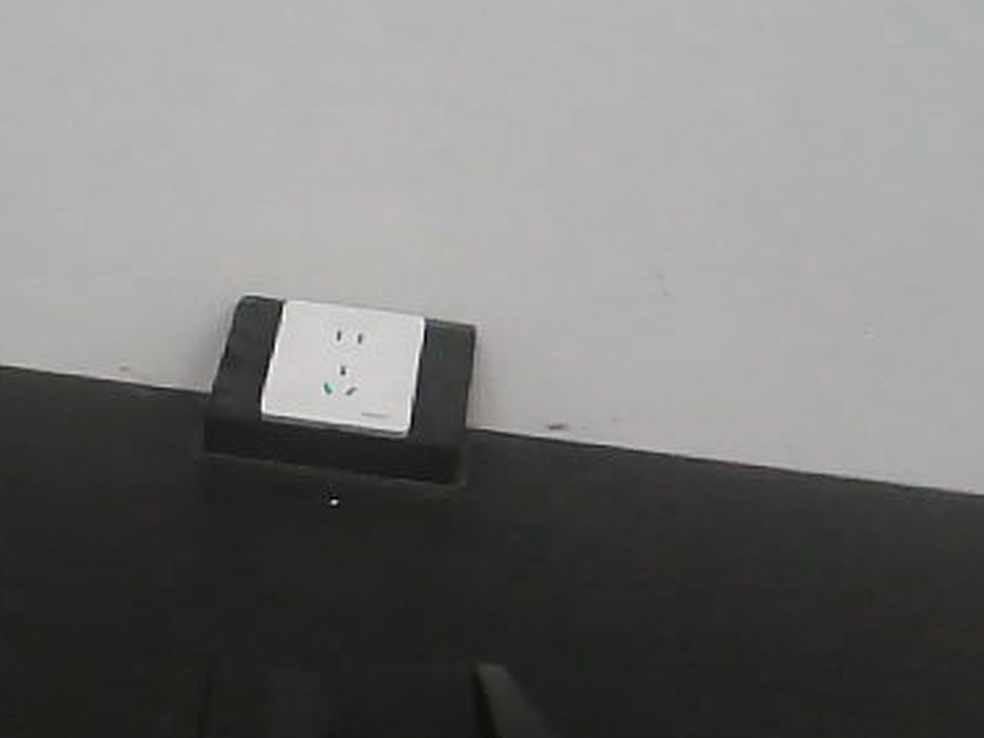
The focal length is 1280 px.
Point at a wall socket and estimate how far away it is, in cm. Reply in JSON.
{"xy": [344, 359], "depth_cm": 75.2}
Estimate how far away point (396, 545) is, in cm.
65.8
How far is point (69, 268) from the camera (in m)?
0.80
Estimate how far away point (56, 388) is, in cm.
80.4
